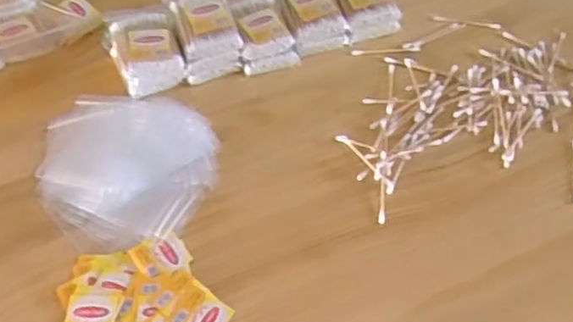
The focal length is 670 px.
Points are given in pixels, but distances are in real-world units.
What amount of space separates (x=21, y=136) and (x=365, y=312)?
0.37 metres

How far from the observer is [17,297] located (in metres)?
0.56

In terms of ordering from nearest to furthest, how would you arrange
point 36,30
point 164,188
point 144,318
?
point 144,318 → point 164,188 → point 36,30

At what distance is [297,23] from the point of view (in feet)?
2.30

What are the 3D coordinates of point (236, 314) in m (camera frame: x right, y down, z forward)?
(-0.041, 0.126, 0.551)

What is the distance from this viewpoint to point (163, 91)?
67.2 cm

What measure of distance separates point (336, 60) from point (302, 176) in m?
0.15

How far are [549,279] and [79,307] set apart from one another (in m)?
0.39

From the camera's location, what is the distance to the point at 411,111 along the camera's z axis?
0.66 meters

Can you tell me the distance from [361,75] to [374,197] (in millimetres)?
145

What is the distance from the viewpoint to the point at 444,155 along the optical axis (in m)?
0.64

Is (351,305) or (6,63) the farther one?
(6,63)

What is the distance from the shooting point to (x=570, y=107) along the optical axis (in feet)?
2.17

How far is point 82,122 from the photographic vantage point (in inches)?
25.41

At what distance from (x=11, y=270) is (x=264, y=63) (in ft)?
1.01

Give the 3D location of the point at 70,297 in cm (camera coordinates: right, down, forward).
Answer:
(-18.0, 11.3, 55.9)

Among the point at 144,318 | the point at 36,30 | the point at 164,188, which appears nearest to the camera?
the point at 144,318

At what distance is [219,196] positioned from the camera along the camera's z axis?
0.61 m

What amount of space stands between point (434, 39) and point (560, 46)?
0.13 metres

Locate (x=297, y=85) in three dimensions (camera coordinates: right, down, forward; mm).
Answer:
(12, -77, 685)

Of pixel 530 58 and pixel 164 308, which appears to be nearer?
pixel 164 308

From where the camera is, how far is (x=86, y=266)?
57.3cm

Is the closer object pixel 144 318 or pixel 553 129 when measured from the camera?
pixel 144 318
